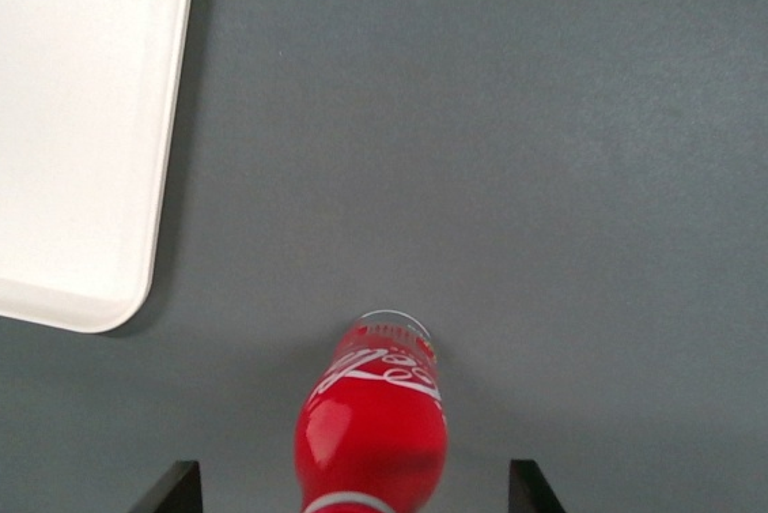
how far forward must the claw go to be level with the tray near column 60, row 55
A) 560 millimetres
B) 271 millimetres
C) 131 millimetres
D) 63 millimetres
C)
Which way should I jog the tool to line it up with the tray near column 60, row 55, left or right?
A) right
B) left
B)
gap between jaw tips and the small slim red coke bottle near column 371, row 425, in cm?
1.5 centimetres
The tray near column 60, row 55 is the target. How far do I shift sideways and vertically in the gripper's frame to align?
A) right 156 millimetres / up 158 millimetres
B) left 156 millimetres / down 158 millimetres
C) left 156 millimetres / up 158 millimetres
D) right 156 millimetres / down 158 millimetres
C)
